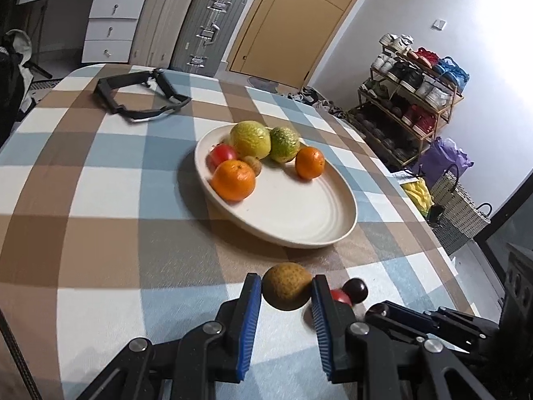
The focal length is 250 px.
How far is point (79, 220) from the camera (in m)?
0.150
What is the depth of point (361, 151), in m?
0.541
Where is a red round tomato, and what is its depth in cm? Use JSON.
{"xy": [222, 152], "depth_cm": 25.1}
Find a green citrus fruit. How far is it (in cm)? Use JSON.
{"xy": [249, 138], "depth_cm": 26.9}
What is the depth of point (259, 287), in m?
0.122
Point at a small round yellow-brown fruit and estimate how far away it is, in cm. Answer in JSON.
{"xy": [287, 281], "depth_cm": 12.2}
